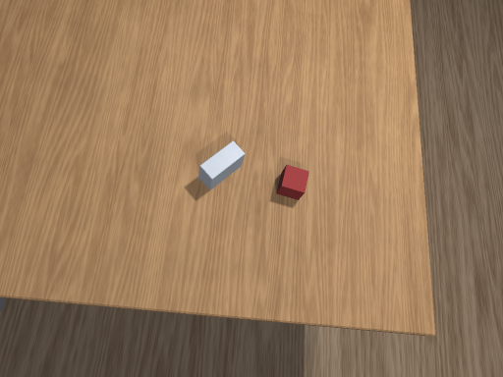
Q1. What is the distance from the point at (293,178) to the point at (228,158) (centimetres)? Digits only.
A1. 9.3

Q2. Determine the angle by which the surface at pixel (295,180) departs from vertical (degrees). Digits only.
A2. 90

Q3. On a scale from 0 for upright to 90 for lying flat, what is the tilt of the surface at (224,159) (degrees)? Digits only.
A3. 90

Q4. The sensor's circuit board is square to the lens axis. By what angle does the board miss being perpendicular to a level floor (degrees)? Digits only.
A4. 68

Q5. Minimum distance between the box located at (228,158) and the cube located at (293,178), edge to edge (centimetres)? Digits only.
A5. 5.9

